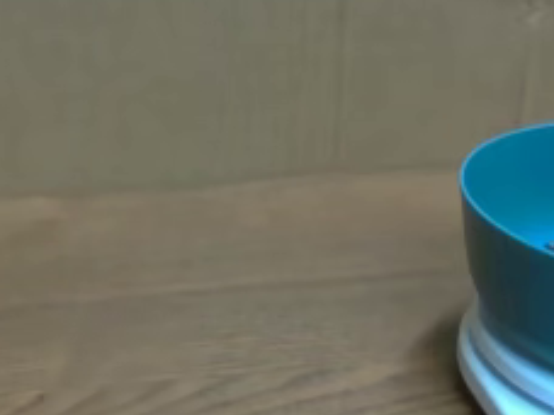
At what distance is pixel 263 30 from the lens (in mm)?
589

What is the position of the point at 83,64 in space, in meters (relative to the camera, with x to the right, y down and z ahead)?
(-0.141, -0.103, 0.574)

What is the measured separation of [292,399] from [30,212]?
29.1 centimetres

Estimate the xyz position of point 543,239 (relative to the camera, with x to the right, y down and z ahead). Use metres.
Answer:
(0.137, 0.017, 0.425)

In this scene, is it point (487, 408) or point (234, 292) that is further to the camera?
point (234, 292)

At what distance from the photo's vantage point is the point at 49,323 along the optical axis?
439 millimetres

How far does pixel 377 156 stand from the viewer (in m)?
0.644

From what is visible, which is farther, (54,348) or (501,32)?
(501,32)

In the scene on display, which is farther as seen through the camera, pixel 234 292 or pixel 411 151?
pixel 411 151

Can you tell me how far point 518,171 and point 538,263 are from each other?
4.59 inches

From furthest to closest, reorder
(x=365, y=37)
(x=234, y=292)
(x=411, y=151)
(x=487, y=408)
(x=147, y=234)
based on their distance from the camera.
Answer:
(x=411, y=151)
(x=365, y=37)
(x=147, y=234)
(x=234, y=292)
(x=487, y=408)

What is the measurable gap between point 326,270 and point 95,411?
183 millimetres

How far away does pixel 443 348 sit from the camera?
419mm

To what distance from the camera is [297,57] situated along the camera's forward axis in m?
0.601

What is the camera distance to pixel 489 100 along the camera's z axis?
2.109 feet

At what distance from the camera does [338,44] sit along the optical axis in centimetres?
60.3

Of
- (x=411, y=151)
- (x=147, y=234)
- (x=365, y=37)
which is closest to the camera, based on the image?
(x=147, y=234)

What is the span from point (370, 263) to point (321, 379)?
0.128 metres

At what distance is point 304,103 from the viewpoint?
2.020 ft

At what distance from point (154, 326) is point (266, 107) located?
23.2cm

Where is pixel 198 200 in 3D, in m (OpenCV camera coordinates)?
(-0.060, -0.005, 0.594)

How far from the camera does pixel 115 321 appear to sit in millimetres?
442

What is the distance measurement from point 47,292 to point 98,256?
0.052m
